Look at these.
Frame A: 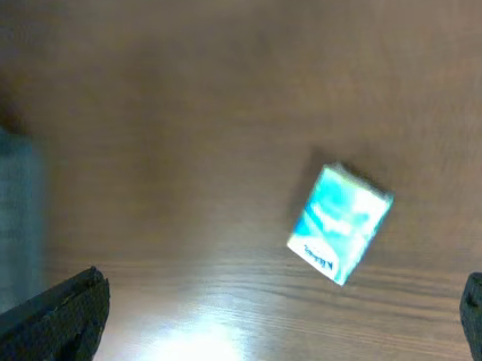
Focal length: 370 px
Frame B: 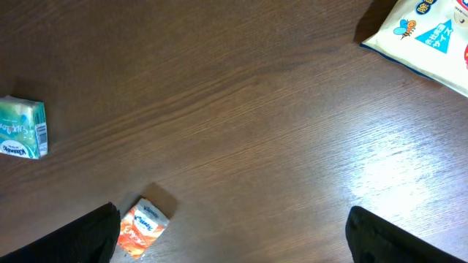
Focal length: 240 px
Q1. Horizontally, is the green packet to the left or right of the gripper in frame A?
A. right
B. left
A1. A

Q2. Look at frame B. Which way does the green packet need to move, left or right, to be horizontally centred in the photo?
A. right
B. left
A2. A

